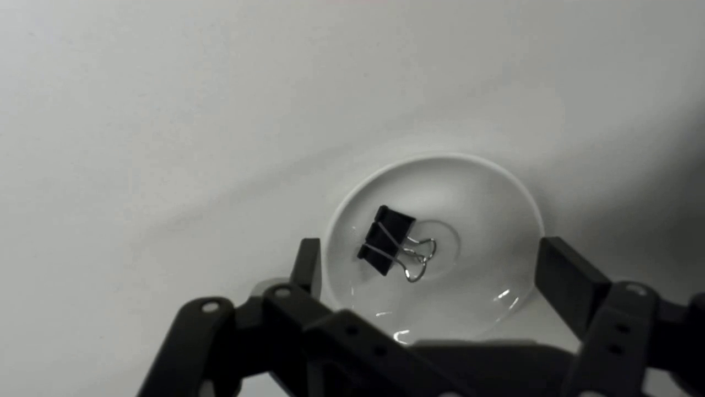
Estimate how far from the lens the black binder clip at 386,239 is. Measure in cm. 21.2
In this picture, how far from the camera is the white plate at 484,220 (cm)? 21.7
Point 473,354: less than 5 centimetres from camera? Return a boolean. false
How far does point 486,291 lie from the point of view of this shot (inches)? 9.2
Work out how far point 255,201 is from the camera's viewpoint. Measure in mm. 215
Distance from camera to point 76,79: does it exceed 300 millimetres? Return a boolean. false
